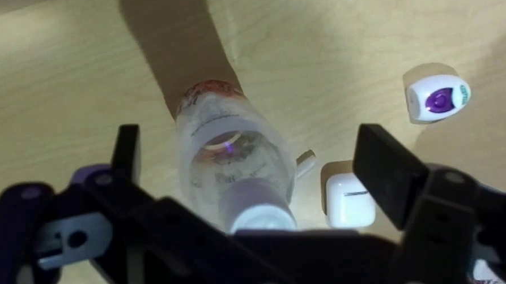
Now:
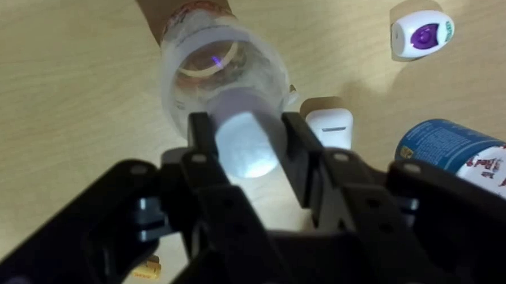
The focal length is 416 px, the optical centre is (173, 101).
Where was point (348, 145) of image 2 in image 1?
[372, 211]
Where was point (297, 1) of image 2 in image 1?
[309, 71]
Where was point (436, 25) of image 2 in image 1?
[450, 89]
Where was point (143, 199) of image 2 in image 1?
on the gripper
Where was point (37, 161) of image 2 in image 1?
hidden
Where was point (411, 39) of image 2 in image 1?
[426, 104]
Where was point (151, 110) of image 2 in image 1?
[174, 176]
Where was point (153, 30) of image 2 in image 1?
[168, 105]
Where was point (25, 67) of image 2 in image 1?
[58, 139]
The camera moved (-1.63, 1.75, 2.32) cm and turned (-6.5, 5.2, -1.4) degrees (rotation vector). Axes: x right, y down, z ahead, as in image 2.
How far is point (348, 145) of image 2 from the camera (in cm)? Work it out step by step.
Match in image 1: (372, 211)
Lens distortion: small
With the camera's turn undone = (372, 211) rotated by (6.5, -5.2, 1.4) degrees = (321, 163)
Shift in x = 321 - 348 = -27 px
Pixels from centre = 321 - 173 = 148 px
Depth = (focal length * move right - pixels from centre * move ahead) / shift = (416 * (-1.63) - 148 * 2.32) / (-27) = (-678.08 - 343.36) / (-27) = -1021.44 / (-27) = 37.8 cm
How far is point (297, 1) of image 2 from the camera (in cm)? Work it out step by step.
Match in image 1: (309, 71)
Lens distortion: small
With the camera's turn undone = (309, 71) rotated by (6.5, -5.2, 1.4) degrees = (271, 27)
Shift in x = 271 - 297 = -26 px
Pixels from centre = 271 - 173 = 98 px
Depth = (focal length * move right - pixels from centre * move ahead) / shift = (416 * (-1.63) - 98 * 2.32) / (-26) = (-678.08 - 227.36) / (-26) = -905.44 / (-26) = 34.8 cm
